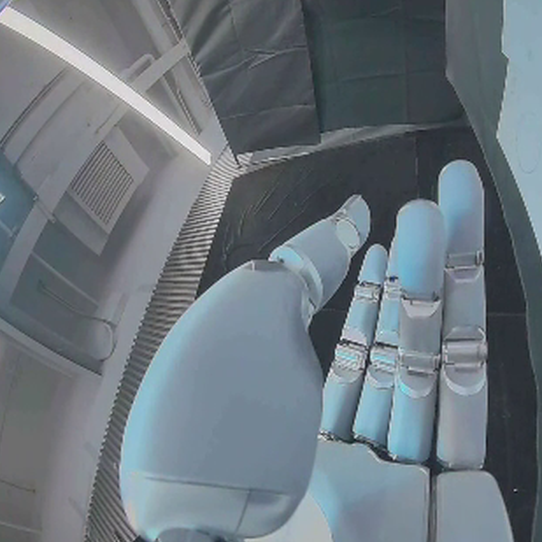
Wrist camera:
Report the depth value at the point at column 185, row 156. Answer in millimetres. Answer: 2205
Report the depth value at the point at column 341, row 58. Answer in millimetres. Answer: 884
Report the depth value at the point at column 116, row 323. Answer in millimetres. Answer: 1507
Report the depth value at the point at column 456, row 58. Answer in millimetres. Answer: 384
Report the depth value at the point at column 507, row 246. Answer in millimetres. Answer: 603
